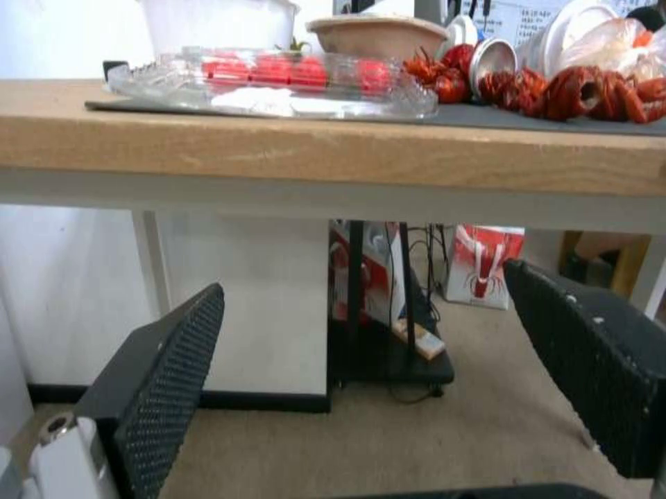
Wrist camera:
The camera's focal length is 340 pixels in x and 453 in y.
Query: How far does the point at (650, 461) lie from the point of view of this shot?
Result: 69 mm
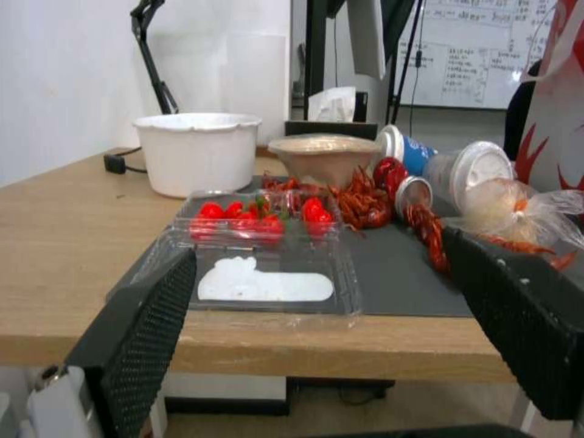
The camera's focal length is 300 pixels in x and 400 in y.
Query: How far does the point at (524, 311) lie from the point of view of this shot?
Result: 78 mm
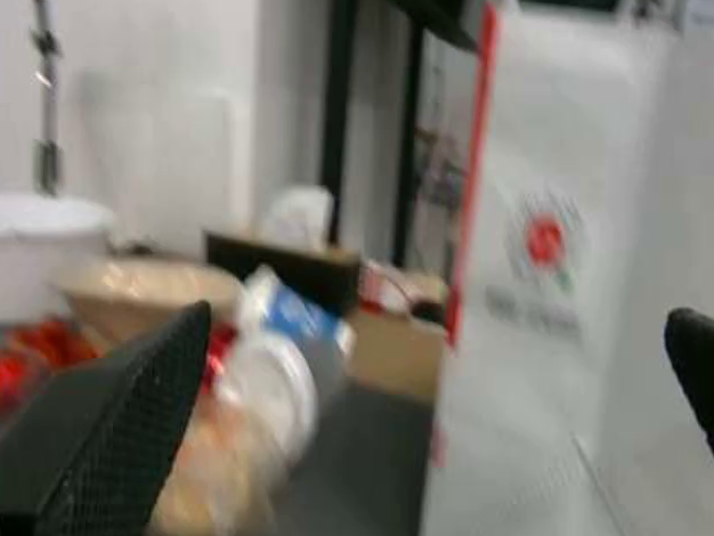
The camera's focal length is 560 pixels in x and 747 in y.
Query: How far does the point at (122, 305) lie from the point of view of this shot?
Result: 571 mm
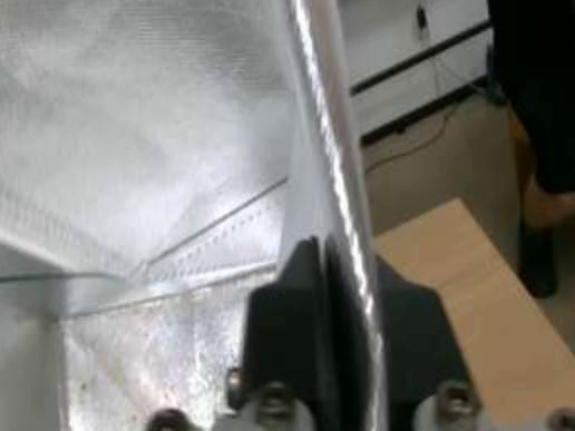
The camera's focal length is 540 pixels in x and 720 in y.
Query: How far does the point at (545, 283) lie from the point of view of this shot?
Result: 1657 mm
